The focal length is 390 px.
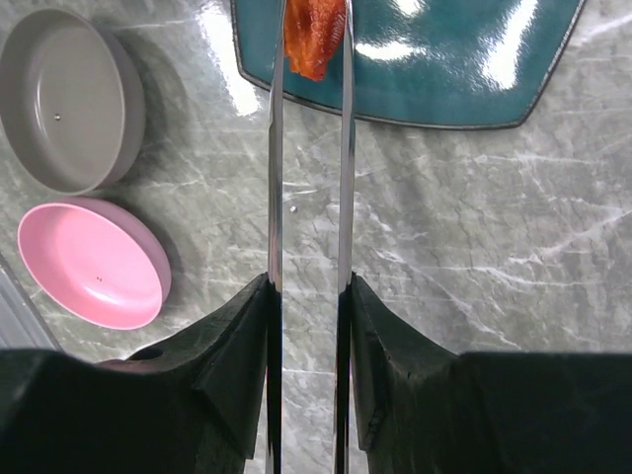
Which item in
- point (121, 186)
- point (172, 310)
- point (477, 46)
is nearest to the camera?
point (477, 46)

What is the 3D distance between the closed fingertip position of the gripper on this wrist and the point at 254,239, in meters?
0.145

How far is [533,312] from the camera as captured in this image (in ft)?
0.905

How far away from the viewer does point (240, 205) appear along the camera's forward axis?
27.9 centimetres

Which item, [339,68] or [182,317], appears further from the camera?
[182,317]

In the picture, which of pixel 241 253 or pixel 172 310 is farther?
pixel 172 310

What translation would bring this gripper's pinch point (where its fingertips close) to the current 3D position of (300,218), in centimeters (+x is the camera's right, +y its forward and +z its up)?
(-1.1, 12.7, 3.0)

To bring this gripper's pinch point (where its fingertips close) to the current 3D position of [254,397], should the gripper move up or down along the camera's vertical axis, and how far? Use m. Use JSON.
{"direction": "down", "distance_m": 0.030}

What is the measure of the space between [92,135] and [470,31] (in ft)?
0.818

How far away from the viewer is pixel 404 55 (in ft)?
0.714

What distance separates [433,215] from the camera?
0.262m

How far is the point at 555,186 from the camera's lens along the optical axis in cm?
24.5

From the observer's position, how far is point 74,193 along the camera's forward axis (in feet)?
0.811

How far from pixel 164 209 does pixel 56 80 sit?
0.111 meters

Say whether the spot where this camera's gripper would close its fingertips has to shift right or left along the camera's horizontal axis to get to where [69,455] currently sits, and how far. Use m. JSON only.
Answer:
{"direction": "left", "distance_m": 0.021}

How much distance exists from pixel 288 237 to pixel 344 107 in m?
0.101

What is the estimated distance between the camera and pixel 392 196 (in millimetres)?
262

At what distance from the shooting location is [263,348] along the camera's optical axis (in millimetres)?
129

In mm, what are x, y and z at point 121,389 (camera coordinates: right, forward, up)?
(-24, 45, -18)

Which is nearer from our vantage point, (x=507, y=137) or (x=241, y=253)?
(x=507, y=137)

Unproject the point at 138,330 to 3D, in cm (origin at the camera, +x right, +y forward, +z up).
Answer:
(-15.8, 33.1, -8.2)

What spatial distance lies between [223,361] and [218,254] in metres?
0.221

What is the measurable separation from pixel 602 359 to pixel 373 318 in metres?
0.067

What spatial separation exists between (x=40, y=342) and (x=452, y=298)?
0.362 metres

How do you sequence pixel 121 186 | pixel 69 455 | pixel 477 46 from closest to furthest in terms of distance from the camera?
pixel 69 455 → pixel 477 46 → pixel 121 186

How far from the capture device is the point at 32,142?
27.0 cm

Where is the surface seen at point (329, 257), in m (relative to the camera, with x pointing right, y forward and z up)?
(0.004, 0.283, -0.016)
